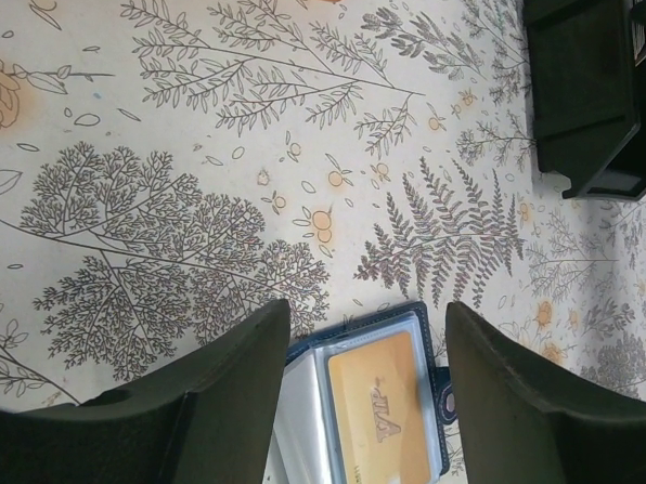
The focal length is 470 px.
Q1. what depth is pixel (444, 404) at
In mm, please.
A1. 253 mm

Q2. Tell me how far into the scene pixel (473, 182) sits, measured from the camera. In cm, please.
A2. 30.7 cm

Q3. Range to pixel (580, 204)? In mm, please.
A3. 387 mm

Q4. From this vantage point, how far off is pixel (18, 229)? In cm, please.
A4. 17.1 cm

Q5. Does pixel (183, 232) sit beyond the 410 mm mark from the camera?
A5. No

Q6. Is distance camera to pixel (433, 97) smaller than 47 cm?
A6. Yes

